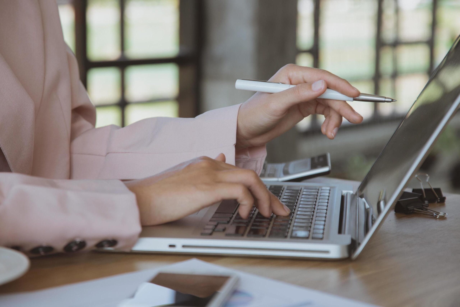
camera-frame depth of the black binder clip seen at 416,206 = 69.8 cm
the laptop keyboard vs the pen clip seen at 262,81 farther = the pen clip
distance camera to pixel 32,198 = 56.3 cm
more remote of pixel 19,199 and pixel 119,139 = pixel 119,139
